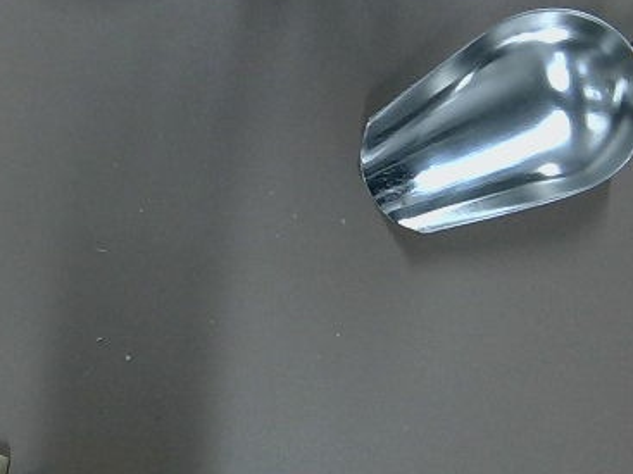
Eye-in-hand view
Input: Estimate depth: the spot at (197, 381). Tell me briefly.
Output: Roughly 44.2 centimeters from the viewpoint.
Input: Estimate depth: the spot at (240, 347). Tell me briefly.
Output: Roughly 44.4 centimeters from the viewpoint.
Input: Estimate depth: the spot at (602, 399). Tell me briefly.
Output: Roughly 45.1 centimeters from the viewpoint.
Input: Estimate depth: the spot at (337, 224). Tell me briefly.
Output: Roughly 45.0 centimeters from the viewpoint.
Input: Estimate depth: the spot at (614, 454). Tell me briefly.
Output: Roughly 45.0 centimeters from the viewpoint.
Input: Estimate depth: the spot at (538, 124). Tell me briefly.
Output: Roughly 43.3 centimeters from the viewpoint.
